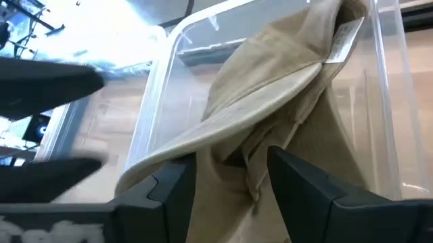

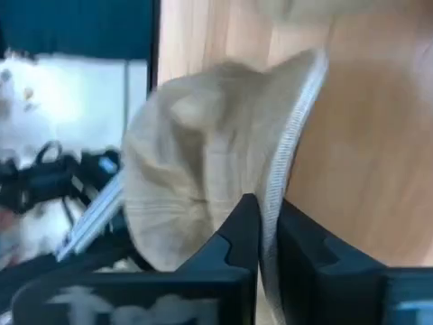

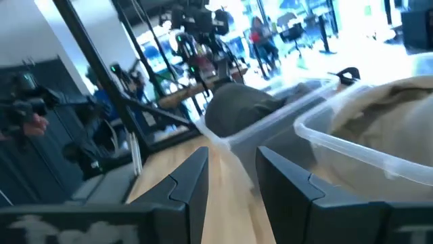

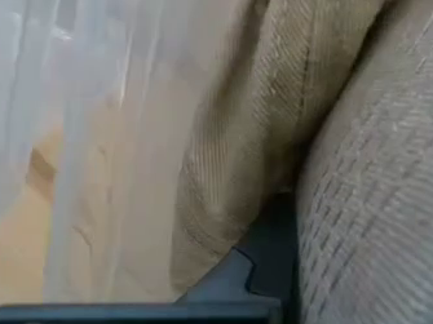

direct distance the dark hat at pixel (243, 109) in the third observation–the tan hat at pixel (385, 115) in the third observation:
23.3 cm
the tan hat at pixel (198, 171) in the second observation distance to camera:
21.0 cm
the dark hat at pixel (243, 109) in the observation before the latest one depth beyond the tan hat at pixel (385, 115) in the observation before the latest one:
17.3 cm
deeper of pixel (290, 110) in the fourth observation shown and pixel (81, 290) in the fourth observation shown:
pixel (81, 290) in the fourth observation shown
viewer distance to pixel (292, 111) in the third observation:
36.9 cm
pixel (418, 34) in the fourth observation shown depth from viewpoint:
7.7 cm
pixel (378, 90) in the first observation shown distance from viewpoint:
24.7 cm
